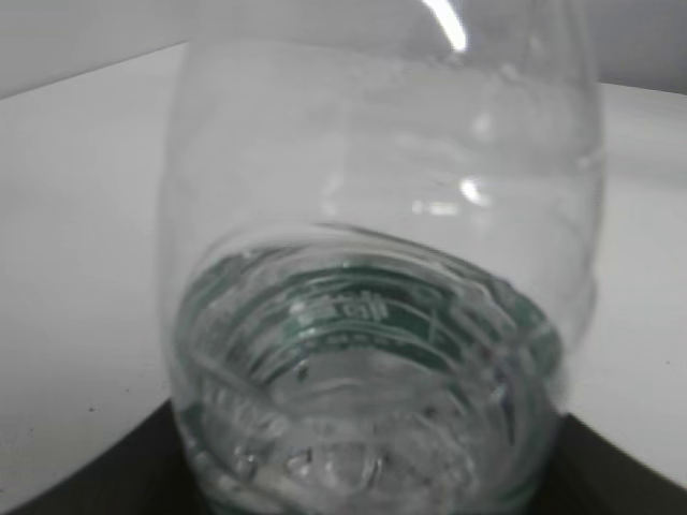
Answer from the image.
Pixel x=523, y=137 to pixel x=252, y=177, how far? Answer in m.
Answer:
0.225
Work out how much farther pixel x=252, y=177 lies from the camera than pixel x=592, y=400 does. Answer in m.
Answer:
0.137
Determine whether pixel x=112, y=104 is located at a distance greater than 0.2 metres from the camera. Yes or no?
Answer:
yes
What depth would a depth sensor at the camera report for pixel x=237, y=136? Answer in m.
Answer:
0.385
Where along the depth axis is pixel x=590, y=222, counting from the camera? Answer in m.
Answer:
0.317
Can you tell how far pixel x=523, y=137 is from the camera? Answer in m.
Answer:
0.425
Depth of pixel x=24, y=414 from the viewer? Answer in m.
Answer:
0.173
